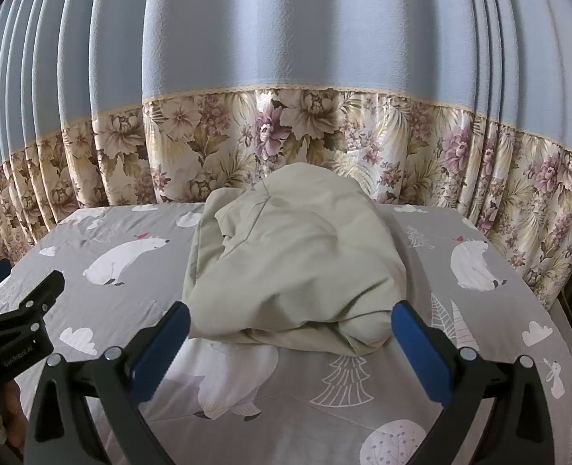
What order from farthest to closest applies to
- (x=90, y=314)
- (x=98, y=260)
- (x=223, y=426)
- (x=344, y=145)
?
(x=344, y=145), (x=98, y=260), (x=90, y=314), (x=223, y=426)

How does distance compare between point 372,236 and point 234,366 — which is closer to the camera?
point 234,366

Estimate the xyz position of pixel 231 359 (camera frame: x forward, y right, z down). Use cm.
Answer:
(20.4, -5.2, 11.9)

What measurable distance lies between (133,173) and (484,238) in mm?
853

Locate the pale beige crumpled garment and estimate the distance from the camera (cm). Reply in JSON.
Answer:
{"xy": [297, 263], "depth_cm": 20.0}

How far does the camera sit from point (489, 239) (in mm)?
602

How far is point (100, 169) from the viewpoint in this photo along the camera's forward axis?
483 mm

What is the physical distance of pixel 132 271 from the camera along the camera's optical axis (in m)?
0.314

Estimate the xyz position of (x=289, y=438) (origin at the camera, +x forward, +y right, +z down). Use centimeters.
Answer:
(13.7, 0.2, 15.6)

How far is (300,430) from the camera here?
143 mm

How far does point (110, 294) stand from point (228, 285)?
21.3 cm

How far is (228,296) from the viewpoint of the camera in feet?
0.626

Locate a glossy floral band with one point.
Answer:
[309,136]

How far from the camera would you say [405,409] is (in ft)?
0.480

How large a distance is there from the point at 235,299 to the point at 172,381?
0.336 ft

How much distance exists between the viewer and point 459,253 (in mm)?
332

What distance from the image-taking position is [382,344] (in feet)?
0.670

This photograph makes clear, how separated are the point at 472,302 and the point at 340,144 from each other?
44.7 cm
